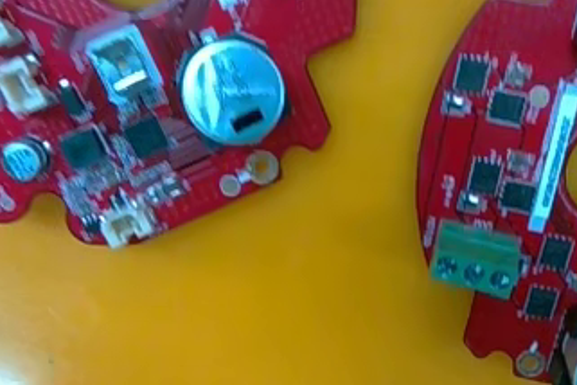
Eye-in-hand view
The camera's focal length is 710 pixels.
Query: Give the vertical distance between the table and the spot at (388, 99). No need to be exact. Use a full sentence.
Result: Measured up from the table, the spot at (388, 99) is at 0 millimeters.
